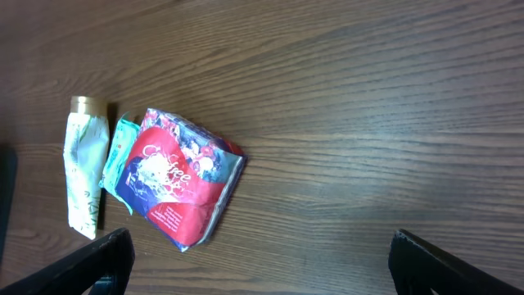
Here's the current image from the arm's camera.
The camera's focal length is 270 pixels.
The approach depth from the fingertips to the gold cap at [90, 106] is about 302 mm.
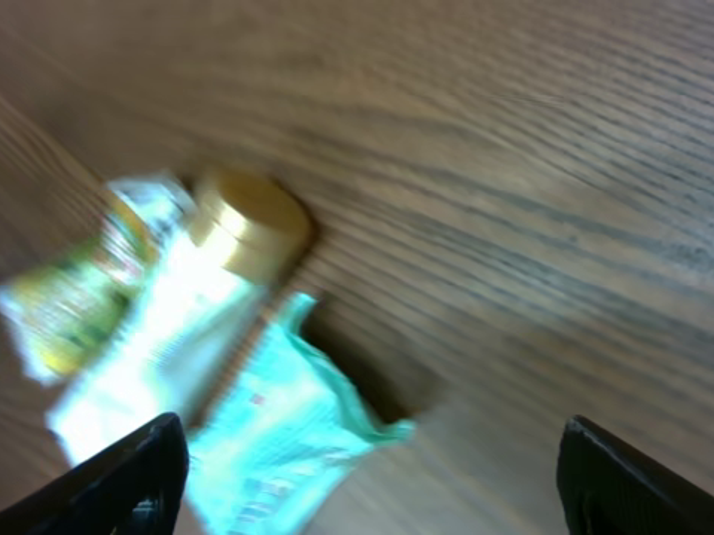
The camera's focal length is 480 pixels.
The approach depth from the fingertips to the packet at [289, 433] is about 79 mm.
